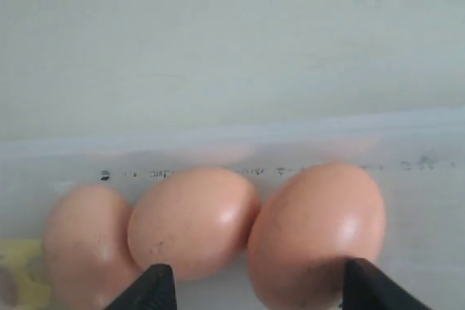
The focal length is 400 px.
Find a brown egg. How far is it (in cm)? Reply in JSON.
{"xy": [325, 219], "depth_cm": 12.3}
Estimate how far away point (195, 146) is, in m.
0.200
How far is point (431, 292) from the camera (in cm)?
15.7
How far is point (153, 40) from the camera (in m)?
0.215
